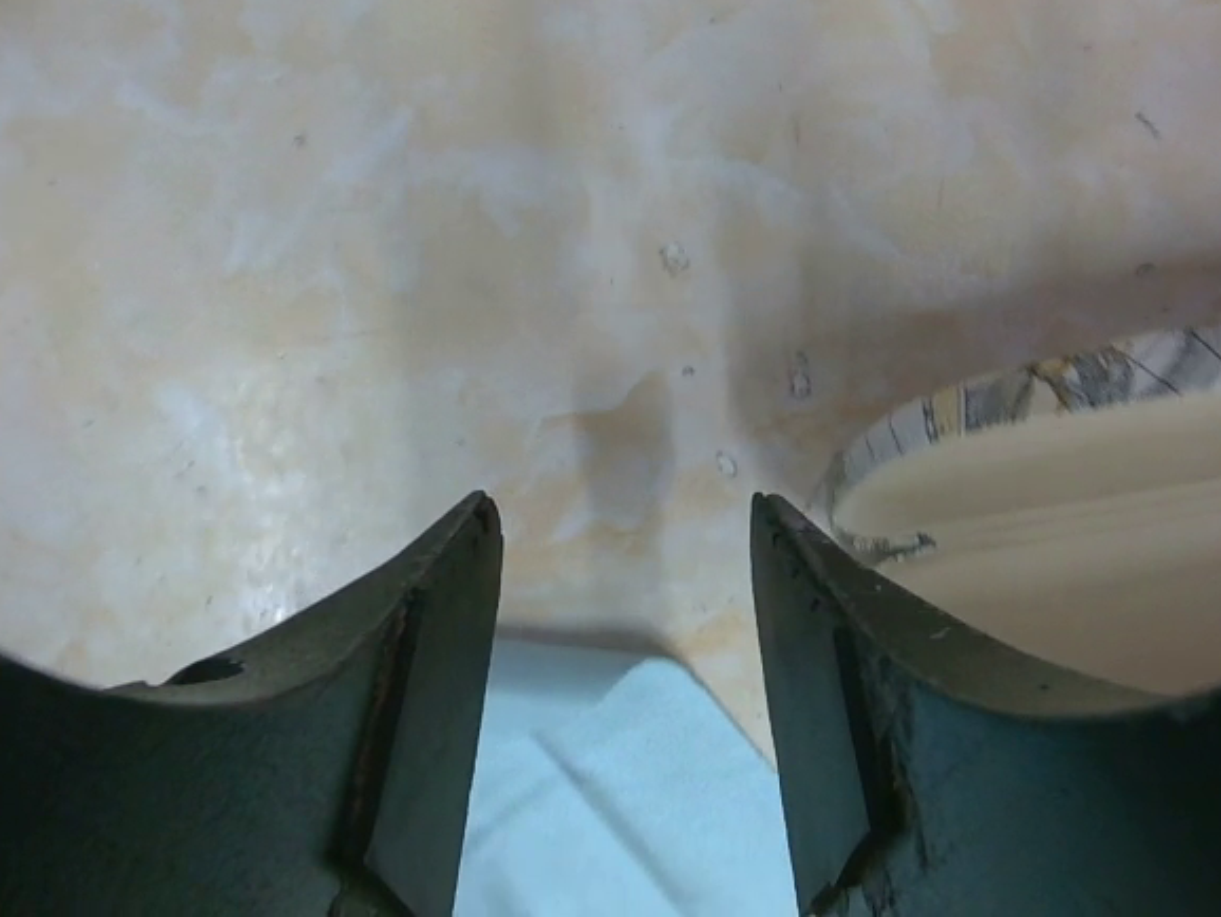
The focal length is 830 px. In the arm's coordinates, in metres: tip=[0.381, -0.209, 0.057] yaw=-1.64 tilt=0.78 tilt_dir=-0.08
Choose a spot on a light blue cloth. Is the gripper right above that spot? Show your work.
Light blue cloth: at (632, 810)
Where the gripper would land: (626, 482)
Offset right in the picture ≈ 0.002 m
Offset up in the picture ≈ -0.080 m
Picture right, in the arm's axes = (cos(yaw), sin(yaw)) = (cos(-1.64), sin(-1.64)) = (-0.069, -0.998)
Picture up, in the arm's axes = (-sin(yaw), cos(yaw)) = (0.998, -0.069)
Move = offset right × picture right + offset up × picture up = 0.002 × (-0.069, -0.998) + (-0.080) × (0.998, -0.069) = (-0.080, 0.004) m
Goal = tip + move = (0.381, -0.209) + (-0.080, 0.004) = (0.301, -0.205) m
Length of the move = √((-0.080)² + 0.004²) = 0.080 m
Lined up (within 0.02 m)? 0.080 ≥ 0.02, so no
